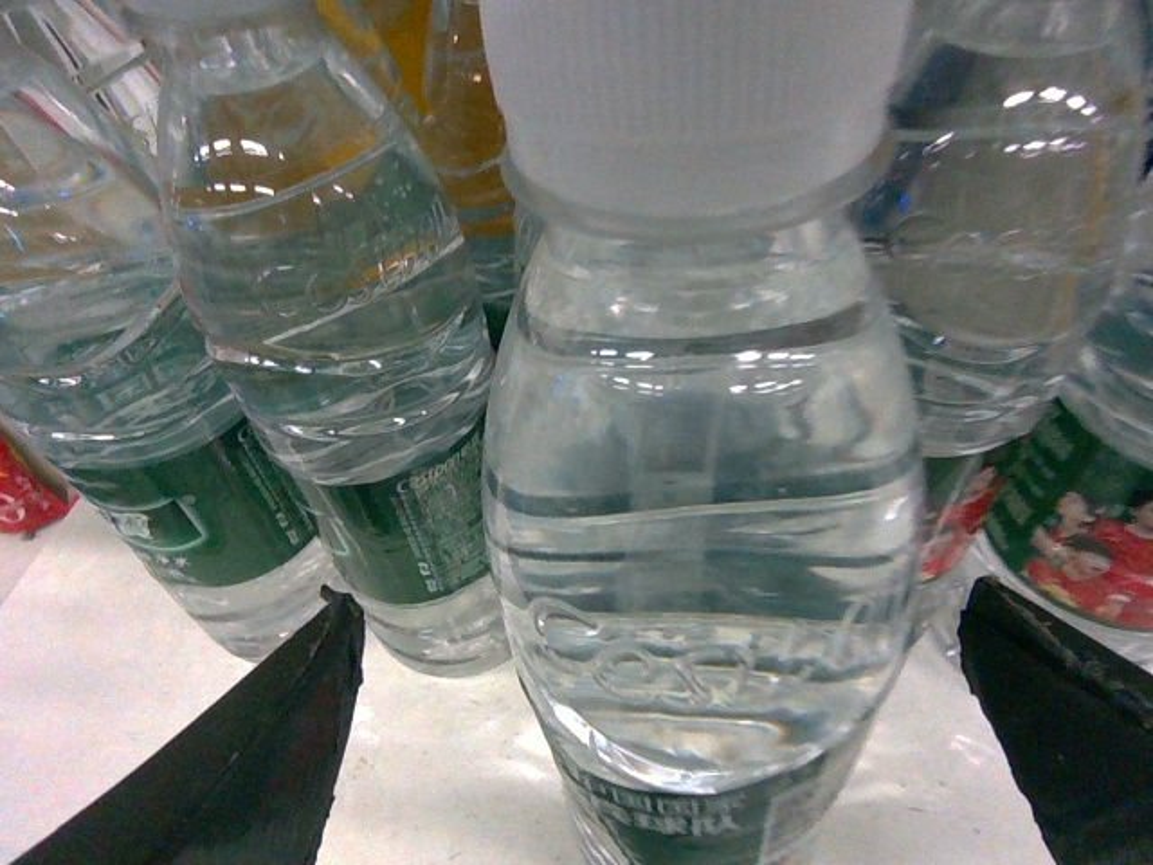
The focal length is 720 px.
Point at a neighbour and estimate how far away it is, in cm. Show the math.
Pixel: (326, 361)
Edges: (223, 375), (473, 275)
Apparent size = sqrt((473 - 223)^2 + (375 - 275)^2) = 269 px
Real size ≈ 5.7 cm
Distance from the camera = focal length * real size / apparent size = 720 * 5.7 / 269 = 15.3 cm
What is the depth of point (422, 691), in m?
0.254
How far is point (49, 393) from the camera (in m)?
0.163
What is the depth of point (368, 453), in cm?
16.5
